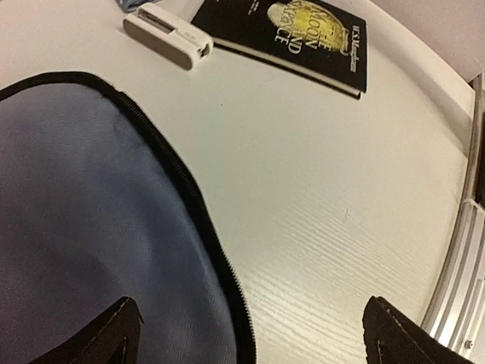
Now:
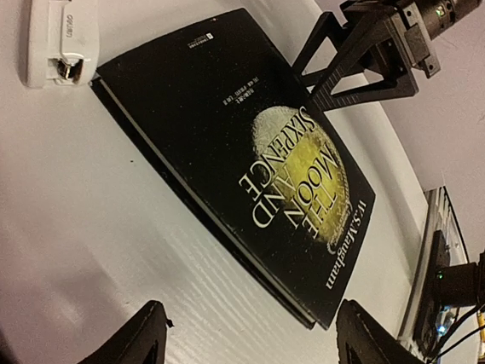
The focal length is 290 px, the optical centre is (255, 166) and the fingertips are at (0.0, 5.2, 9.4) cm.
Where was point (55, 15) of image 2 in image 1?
[179, 36]
